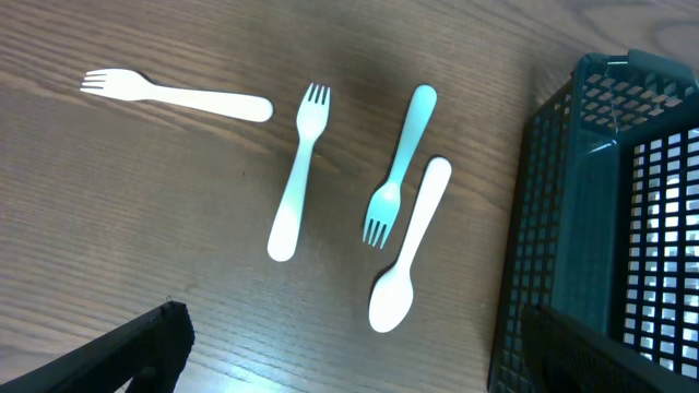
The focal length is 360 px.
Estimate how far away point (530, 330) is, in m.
0.088
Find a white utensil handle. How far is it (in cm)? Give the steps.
Pixel: (438, 174)
Opposite edges: (404, 269), (443, 158)
Span in pixels = √((443 - 404)² + (269 - 158)²) = 118 px
Actual span ≈ 10.5 cm
Distance = focal length · actual span / span in pixels = 360 · 10.5 / 118 = 32.0 cm
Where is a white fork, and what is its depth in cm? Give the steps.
Pixel: (117, 83)
Opposite edges: (84, 78), (272, 109)
Span in pixels = √((272 - 84)² + (109 - 78)²) = 191 px
Actual span ≈ 16.0 cm
Distance = focal length · actual span / span in pixels = 360 · 16.0 / 191 = 30.2 cm
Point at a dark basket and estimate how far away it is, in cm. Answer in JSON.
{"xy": [603, 254], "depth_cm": 32.6}
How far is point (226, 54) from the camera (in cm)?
31.9
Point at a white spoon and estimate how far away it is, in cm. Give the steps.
Pixel: (391, 295)
Opposite edges: (381, 331), (434, 158)
Span in pixels = √((434 - 381)² + (331 - 158)²) = 181 px
Actual span ≈ 15.7 cm
Distance = focal length · actual span / span in pixels = 360 · 15.7 / 181 = 31.2 cm
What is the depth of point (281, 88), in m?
0.320
